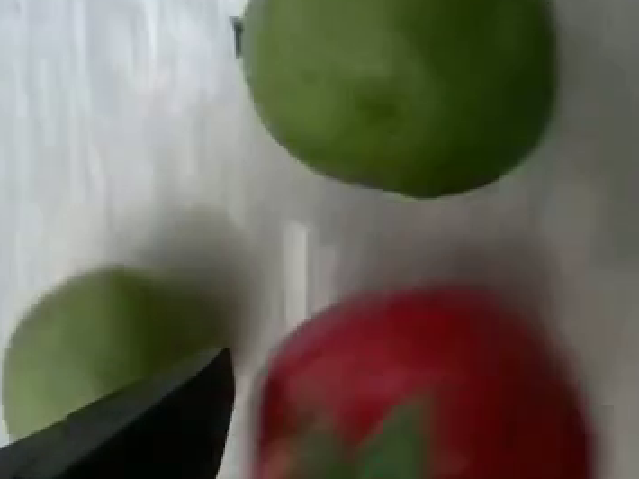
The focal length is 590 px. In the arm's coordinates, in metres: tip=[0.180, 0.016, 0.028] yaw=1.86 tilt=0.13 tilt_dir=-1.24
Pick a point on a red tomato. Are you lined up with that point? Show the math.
Red tomato: at (420, 440)
Going straight down, the gripper lands at: (443, 376)
Error right in the picture: about -0.003 m
Error up in the picture: about -0.003 m
Picture right, in the arm's axes = (cos(yaw), sin(yaw)) = (cos(1.86), sin(1.86)) = (-0.285, 0.958)
Picture up, in the arm's axes = (-sin(yaw), cos(yaw)) = (-0.958, -0.285)
Move = error right * picture right + error up * picture up = -0.003 * (-0.285, 0.958) + (-0.003) * (-0.958, -0.285) = (0.004, -0.002) m
Target = tip + move = (0.180, 0.016) + (0.004, -0.002) = (0.184, 0.014) m
Distance to move = sqrt(0.004^2 + (-0.002)^2) = 0.004 m
Lined up (within 0.02 m)? 0.004 < 0.02, so yes
